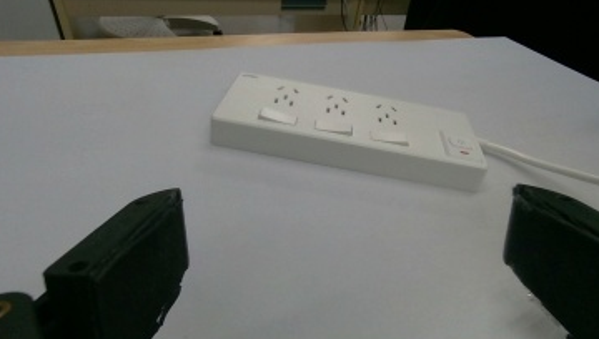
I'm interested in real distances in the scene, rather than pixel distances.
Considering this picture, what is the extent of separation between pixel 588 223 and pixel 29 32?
153.5cm

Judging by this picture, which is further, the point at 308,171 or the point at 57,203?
the point at 308,171

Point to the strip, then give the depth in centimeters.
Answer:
[346, 130], 28.0 centimeters

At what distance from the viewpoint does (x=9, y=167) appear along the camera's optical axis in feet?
0.80

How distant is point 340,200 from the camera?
0.26m

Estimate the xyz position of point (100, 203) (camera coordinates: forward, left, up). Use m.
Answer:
(0.228, 0.125, -0.022)

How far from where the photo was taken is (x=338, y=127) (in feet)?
0.93

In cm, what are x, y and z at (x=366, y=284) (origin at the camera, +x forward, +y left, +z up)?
(20.4, -3.9, -6.6)

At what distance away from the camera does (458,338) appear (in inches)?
7.22

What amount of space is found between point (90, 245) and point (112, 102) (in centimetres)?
29.3

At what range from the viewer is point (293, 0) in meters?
1.54

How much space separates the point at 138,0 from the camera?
1.30 meters

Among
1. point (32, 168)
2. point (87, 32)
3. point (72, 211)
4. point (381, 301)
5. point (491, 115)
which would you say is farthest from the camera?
point (87, 32)

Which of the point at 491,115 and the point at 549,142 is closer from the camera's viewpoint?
the point at 549,142

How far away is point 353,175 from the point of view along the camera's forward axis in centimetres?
28.0

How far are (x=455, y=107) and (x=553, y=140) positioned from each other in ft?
0.34

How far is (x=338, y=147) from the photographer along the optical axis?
27.4 cm

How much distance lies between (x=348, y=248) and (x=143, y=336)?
16.4 centimetres
